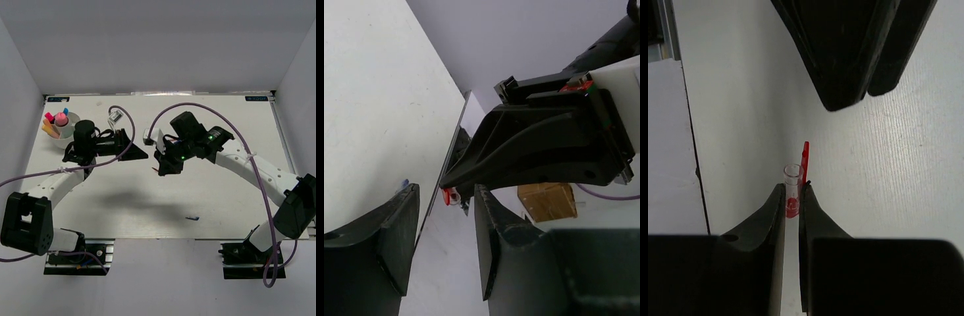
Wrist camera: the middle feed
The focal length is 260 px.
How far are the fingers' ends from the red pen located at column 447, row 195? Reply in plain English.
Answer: The red pen located at column 447, row 195 lies roughly 0.055 m from the fingertips.
